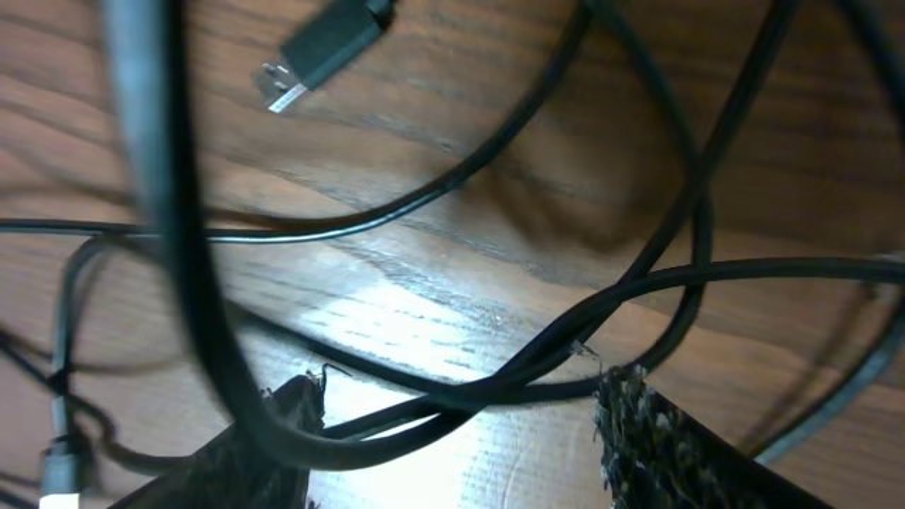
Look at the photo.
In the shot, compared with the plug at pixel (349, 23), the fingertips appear lower.
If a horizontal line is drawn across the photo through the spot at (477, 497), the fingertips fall above it.
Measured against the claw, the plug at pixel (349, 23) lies left.
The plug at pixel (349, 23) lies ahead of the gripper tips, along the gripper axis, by 6.4 centimetres.
